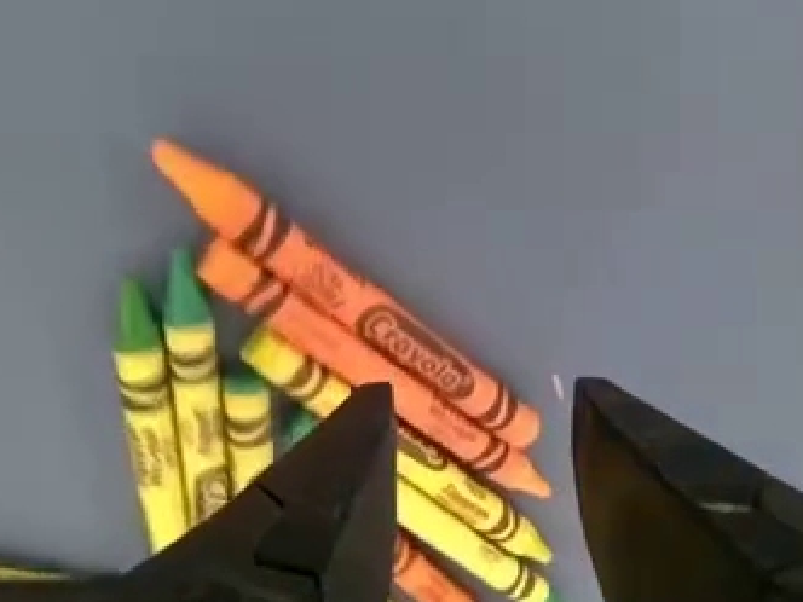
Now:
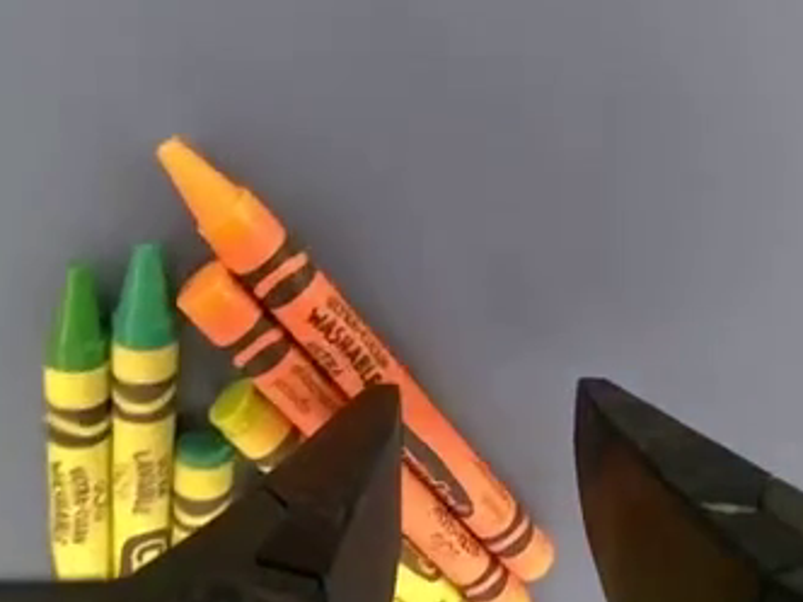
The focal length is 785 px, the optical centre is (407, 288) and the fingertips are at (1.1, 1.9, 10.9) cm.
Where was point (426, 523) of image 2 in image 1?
[429, 418]
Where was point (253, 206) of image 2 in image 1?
[233, 181]
